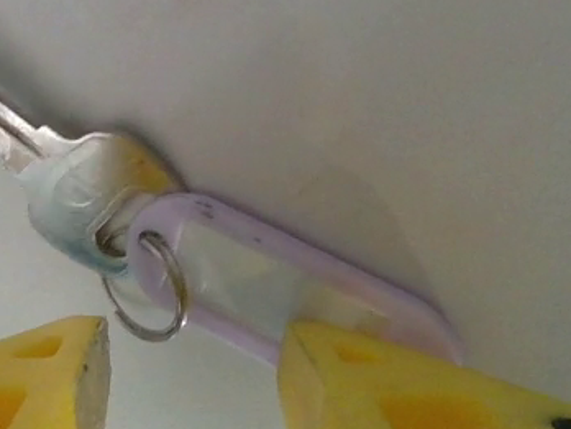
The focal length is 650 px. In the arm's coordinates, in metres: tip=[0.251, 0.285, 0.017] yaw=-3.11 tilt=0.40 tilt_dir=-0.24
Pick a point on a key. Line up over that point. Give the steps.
Key: at (89, 183)
Going straight down, the gripper lands at: (205, 339)
Offset right in the image ≈ -0.017 m
Offset up in the image ≈ 0.024 m
Image right, in the arm's axes = (cos(yaw), sin(yaw)) = (cos(-3.11), sin(-3.11)) = (-1.000, -0.032)
Image up, in the arm's axes = (-sin(yaw), cos(yaw)) = (0.032, -1.000)
Move = offset right · image right + offset up · image up = -0.017 · (-1.000, -0.032) + 0.024 · (0.032, -1.000) = (0.018, -0.023) m
Target = tip + move = (0.251, 0.285) + (0.018, -0.023) = (0.269, 0.262) m
Length of the move = √(0.018² + (-0.023)²) = 0.029 m
Lined up before the move (within 0.02 m)? 0.029 ≥ 0.02, so no
